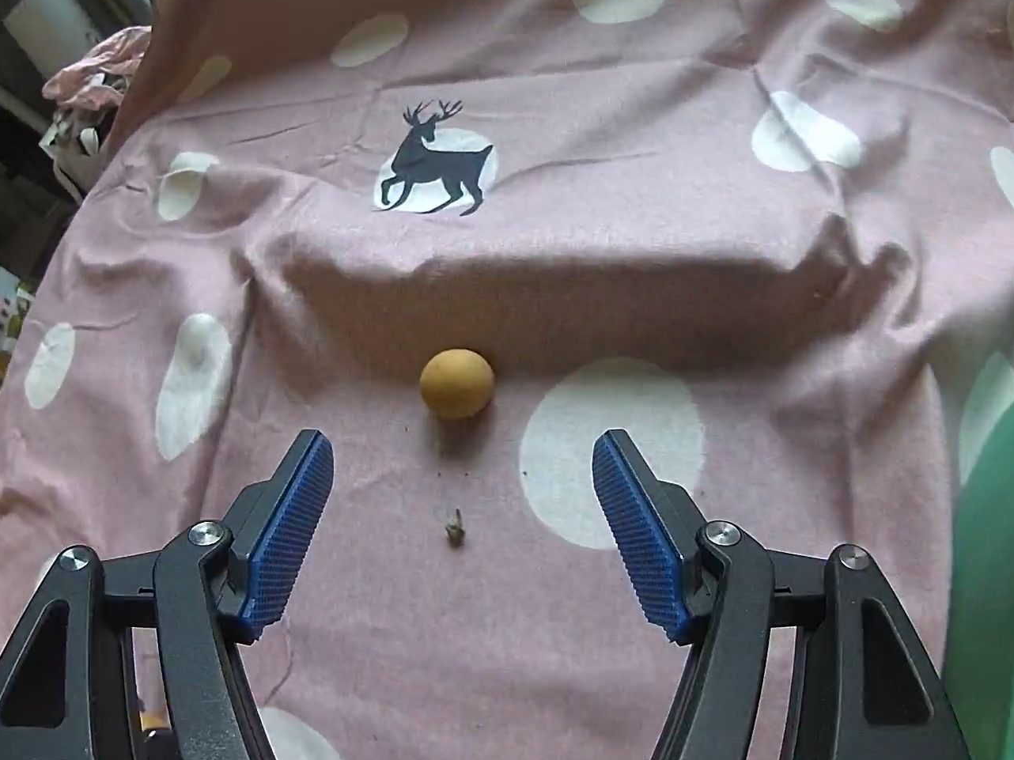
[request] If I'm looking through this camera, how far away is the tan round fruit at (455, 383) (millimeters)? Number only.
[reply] 171
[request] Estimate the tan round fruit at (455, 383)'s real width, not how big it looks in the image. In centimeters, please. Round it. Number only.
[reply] 3
